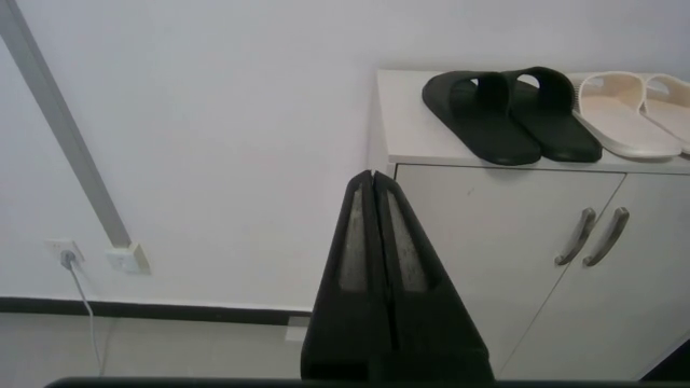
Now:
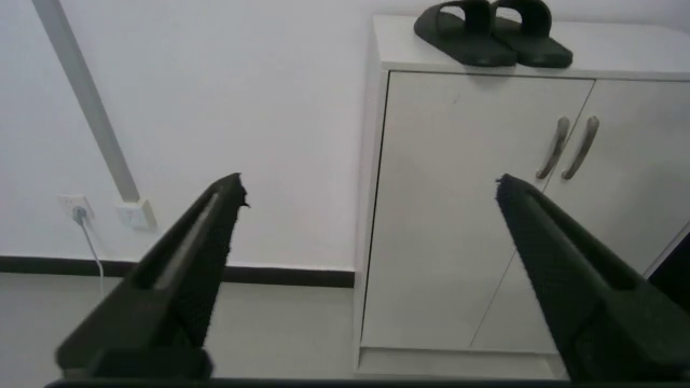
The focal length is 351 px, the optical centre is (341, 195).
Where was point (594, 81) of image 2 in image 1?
[625, 175]
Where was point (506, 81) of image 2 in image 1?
[527, 174]
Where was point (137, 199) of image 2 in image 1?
[128, 245]
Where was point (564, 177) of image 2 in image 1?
[587, 263]
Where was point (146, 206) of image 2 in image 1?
[137, 251]
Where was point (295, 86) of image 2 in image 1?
[295, 139]
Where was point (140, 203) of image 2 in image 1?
[132, 248]
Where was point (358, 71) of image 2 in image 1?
[361, 124]
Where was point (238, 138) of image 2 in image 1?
[234, 188]
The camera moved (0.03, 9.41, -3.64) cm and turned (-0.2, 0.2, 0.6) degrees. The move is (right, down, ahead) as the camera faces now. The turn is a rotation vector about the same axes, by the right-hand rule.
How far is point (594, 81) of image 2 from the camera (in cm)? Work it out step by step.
Match in image 1: (625, 175)
Lens distortion: too large to triangulate
Depth ≈ 35.4 cm
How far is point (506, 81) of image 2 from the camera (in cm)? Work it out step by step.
Match in image 1: (527, 174)
Lens distortion: small
With the camera's turn undone = (527, 174) rotated by (0.2, -0.2, -0.6) degrees = (525, 171)
Parallax in y = 171 - 81 = 90 px
Pixels from centre = 171 - 195 = -24 px
Depth = (focal length · move down - pixels from centre · move ahead) / parallax = (351 · 9.41 - (-24) · (-3.64)) / 90 = (3302.91 - 87.36) / 90 = 3215.55 / 90 = 35.7 cm
